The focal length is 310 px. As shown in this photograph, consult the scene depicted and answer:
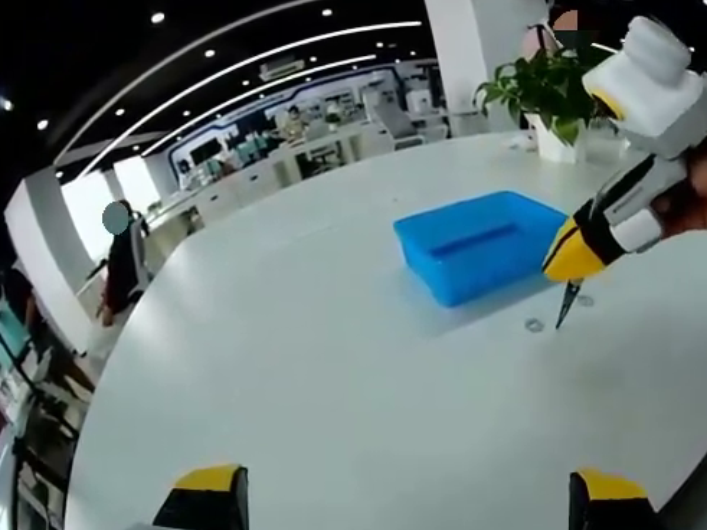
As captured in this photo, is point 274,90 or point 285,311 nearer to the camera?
point 285,311

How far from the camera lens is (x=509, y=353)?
20.9 cm

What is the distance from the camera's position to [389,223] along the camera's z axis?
0.492 meters

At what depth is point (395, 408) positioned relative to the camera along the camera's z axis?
0.668ft

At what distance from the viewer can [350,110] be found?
4952 mm

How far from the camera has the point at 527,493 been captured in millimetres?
116

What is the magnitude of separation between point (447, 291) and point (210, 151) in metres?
5.459

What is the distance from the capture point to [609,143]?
0.773 meters

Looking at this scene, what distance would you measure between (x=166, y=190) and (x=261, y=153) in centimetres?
209.7

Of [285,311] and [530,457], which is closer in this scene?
[530,457]

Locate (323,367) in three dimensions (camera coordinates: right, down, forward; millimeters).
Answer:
(-29, 92, 264)

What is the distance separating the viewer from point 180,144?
487.6cm

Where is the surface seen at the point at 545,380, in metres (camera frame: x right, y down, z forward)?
(0.138, 0.081, 0.176)

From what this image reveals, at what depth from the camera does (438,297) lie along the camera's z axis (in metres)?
0.282

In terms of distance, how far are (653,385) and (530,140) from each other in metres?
0.829

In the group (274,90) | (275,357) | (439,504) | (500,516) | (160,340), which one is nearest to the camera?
(500,516)

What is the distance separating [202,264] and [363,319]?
524 millimetres

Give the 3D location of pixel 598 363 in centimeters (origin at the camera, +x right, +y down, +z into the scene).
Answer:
(18.6, 6.9, 16.7)

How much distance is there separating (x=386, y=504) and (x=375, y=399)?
0.279 feet

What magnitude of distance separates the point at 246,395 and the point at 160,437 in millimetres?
132

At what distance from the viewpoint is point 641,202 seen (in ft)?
0.374

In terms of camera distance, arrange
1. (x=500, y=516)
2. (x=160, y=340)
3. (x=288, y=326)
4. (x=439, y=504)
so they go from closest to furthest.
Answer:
(x=500, y=516), (x=439, y=504), (x=288, y=326), (x=160, y=340)

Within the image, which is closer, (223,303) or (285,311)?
(285,311)
